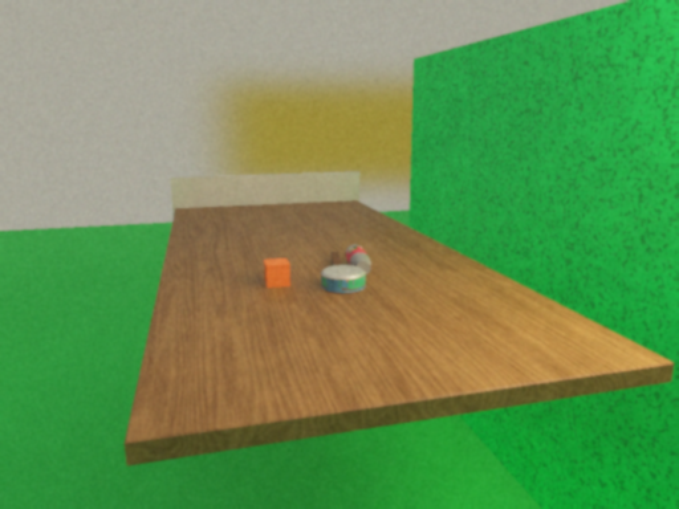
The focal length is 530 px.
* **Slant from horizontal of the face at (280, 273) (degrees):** 90 degrees
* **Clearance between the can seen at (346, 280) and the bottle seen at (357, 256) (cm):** 2.4 cm
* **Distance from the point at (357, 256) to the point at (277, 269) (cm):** 17.7 cm
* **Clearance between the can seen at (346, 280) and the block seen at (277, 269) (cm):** 6.2 cm
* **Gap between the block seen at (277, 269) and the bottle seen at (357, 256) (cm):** 13.6 cm
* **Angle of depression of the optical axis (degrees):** 15 degrees
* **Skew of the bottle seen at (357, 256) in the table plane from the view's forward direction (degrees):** 7 degrees
